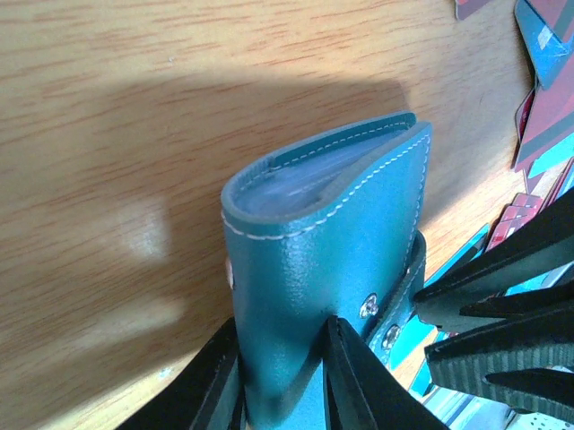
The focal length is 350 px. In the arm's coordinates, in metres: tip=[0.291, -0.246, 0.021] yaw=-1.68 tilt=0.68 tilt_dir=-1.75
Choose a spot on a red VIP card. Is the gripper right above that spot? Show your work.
Red VIP card: pixel (560, 17)
Where the gripper would land: (286, 336)
Offset right in the image ≈ 0.137 m
Offset up in the image ≈ 0.077 m
Image right, in the arm's axes = (cos(yaw), sin(yaw)) = (cos(-1.68), sin(-1.68)) = (-0.109, -0.994)
Image up, in the arm's axes = (-sin(yaw), cos(yaw)) = (0.994, -0.109)
Move = offset right · image right + offset up · image up = 0.137 · (-0.109, -0.994) + 0.077 · (0.994, -0.109) = (0.062, -0.145) m
New position = tip + move = (0.291, -0.246) + (0.062, -0.145) = (0.353, -0.391) m
Distance to move = √(0.062² + (-0.145)²) = 0.158 m
Lined up (within 0.02 m)? 0.158 ≥ 0.02, so no
